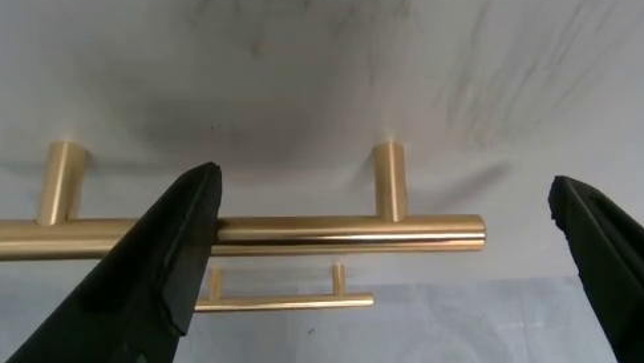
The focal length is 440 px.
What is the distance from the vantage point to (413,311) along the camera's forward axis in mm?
476

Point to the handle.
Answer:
[282,236]

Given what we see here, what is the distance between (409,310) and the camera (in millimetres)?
476

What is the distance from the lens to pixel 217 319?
1.541ft

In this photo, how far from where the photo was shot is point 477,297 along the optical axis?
48.2cm

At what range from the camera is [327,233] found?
126mm

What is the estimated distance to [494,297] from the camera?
483 millimetres

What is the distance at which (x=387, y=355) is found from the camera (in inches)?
18.19

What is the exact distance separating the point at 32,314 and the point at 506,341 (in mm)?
510

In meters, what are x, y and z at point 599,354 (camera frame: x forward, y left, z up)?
(0.464, -0.317, -0.198)

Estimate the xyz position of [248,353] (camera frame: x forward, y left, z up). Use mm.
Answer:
(462, 77, -182)

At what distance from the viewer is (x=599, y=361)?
461 millimetres

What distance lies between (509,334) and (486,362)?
0.136 feet
